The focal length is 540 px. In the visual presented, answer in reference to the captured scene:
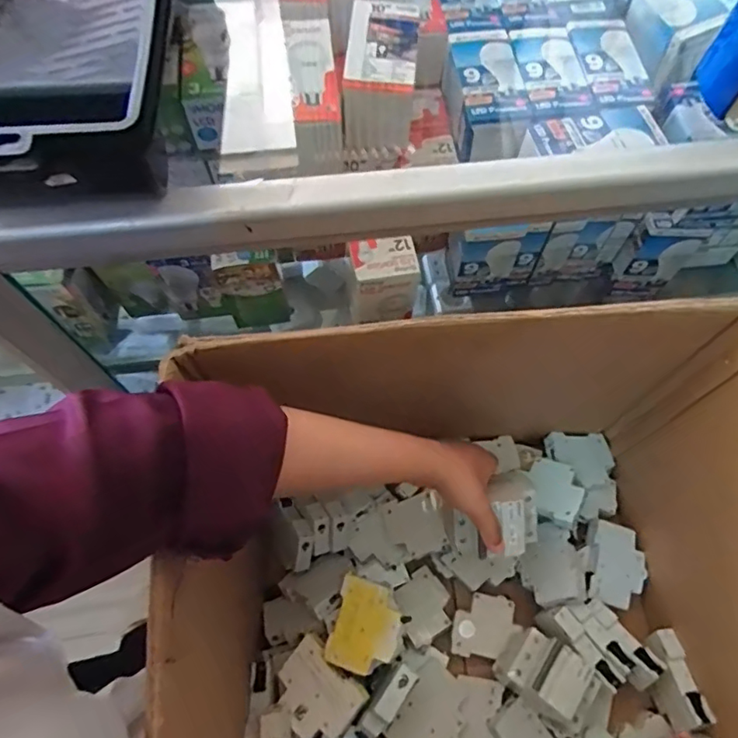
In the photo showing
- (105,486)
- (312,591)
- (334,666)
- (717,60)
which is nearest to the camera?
(105,486)

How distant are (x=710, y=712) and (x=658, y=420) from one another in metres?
0.27

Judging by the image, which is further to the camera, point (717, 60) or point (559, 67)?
point (559, 67)

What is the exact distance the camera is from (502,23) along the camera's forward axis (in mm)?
569

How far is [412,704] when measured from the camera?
52.9 centimetres

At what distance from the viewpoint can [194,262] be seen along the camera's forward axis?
0.53 meters

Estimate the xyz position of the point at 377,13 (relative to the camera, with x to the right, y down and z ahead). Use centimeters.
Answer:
(0.7, -31.4, 48.8)

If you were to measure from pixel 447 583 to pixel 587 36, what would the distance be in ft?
1.96

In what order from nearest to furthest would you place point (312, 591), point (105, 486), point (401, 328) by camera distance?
point (105, 486), point (401, 328), point (312, 591)

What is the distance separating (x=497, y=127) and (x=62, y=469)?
1.504 feet

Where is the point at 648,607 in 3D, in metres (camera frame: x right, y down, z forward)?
(0.305, 0.260, 0.579)

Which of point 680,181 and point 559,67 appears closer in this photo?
point 680,181

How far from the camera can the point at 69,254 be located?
392mm

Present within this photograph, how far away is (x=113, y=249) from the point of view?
0.39 m

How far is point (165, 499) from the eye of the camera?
311mm

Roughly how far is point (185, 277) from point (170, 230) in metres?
0.18

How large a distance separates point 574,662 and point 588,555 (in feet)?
0.41

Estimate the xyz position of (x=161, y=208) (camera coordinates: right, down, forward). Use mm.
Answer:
(-143, -111, 383)

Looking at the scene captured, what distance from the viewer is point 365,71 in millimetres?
464

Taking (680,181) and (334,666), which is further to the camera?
(334,666)

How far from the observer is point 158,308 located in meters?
0.62

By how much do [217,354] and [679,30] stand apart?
0.55 metres

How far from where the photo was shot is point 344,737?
497mm
